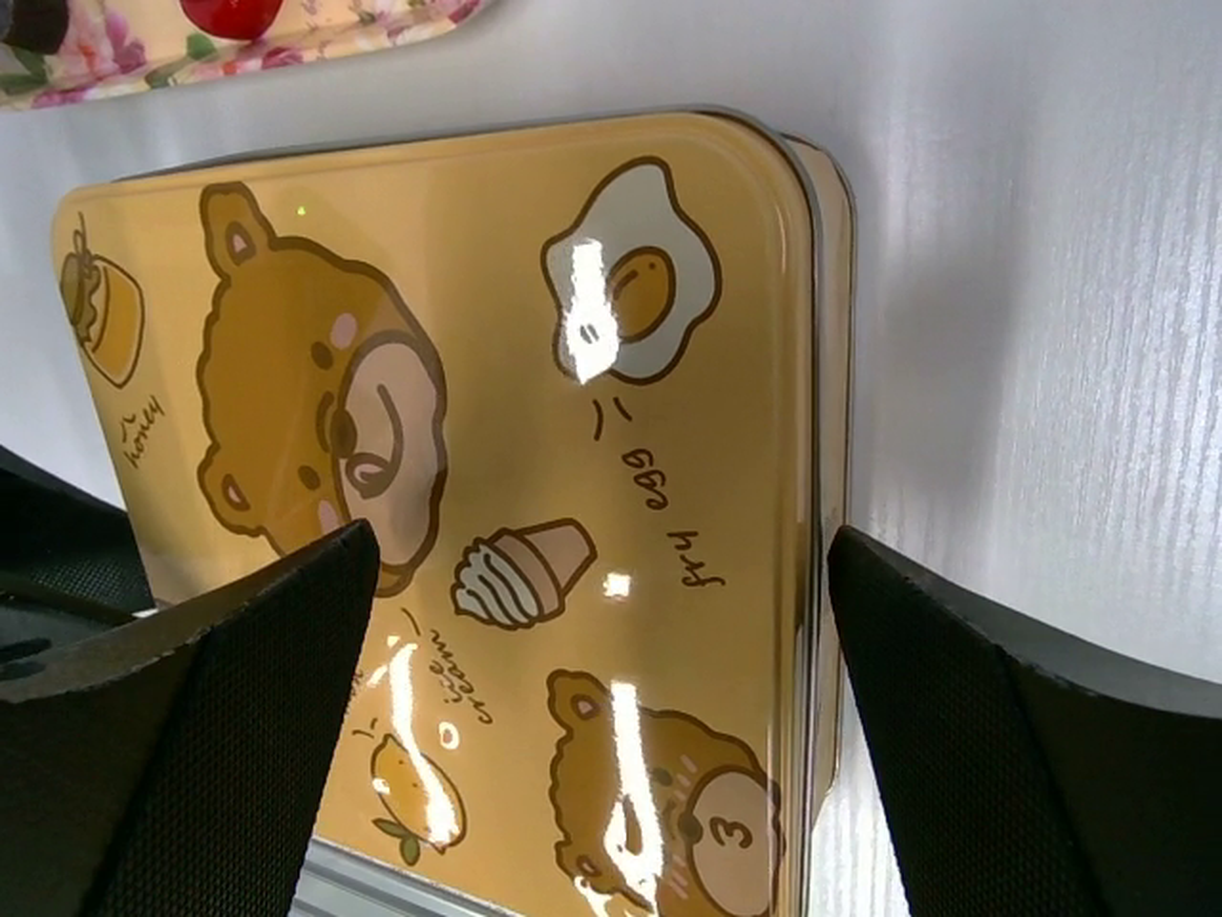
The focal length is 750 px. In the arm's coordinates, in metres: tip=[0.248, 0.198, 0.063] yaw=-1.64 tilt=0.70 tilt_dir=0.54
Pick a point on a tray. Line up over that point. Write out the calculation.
Tray: pixel (125, 46)
Spot straight below the gripper: (599, 547)
Offset right in the image ≈ -0.181 m
Offset up in the image ≈ 0.110 m
Image right, in the arm's axes = (cos(yaw), sin(yaw)) = (cos(-1.64), sin(-1.64)) = (-0.069, -0.998)
Image up, in the arm's axes = (-sin(yaw), cos(yaw)) = (0.998, -0.069)
Move = offset right × image right + offset up × image up = -0.181 × (-0.069, -0.998) + 0.110 × (0.998, -0.069) = (0.122, 0.173) m
Goal = tip + move = (0.248, 0.198) + (0.122, 0.173) = (0.370, 0.371) m
Distance to move = √(0.122² + 0.173²) = 0.212 m
Lined up before moving (within 0.02 m)? 0.212 ≥ 0.02, so no
